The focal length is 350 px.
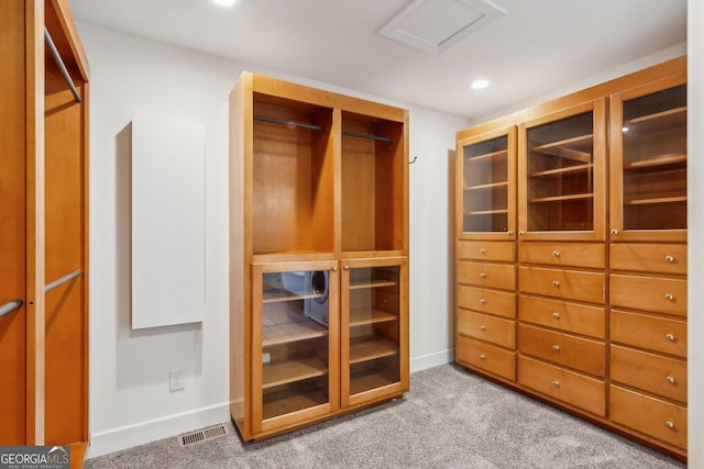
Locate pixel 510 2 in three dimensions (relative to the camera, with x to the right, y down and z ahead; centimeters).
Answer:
(80, -117, 176)

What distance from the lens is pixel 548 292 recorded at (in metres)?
2.48

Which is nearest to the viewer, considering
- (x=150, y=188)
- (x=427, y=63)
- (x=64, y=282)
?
(x=64, y=282)

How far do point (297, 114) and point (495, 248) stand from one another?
1868mm

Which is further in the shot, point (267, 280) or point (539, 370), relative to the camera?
point (539, 370)

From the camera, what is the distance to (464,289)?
122 inches

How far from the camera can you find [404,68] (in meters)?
2.53

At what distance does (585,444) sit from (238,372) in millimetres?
2124

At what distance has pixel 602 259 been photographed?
219cm

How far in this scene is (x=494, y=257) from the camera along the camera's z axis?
2.85 meters

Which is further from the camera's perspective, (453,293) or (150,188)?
(453,293)

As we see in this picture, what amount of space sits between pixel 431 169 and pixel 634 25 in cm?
169

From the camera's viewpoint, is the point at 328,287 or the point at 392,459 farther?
the point at 328,287

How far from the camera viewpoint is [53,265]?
1.77m

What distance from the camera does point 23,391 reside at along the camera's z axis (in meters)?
0.94

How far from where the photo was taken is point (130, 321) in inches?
80.5

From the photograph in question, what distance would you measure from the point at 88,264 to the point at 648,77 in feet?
10.8

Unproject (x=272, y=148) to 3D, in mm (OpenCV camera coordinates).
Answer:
(-560, -603, 2449)

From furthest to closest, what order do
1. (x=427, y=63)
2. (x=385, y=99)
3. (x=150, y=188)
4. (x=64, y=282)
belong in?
1. (x=385, y=99)
2. (x=427, y=63)
3. (x=150, y=188)
4. (x=64, y=282)

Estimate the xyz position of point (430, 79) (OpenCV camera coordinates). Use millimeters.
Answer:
(610, -1202, 2703)

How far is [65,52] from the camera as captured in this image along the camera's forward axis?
1608mm

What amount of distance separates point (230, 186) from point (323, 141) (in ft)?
2.31

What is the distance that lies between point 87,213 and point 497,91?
3.05 metres
